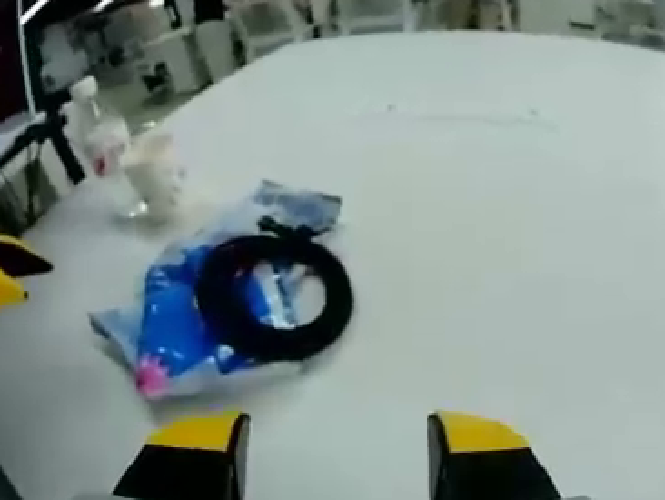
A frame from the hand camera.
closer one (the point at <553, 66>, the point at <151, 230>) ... The point at <151, 230>
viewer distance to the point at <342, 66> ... 746mm
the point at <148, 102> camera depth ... 3711mm
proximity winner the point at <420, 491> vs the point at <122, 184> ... The point at <420, 491>
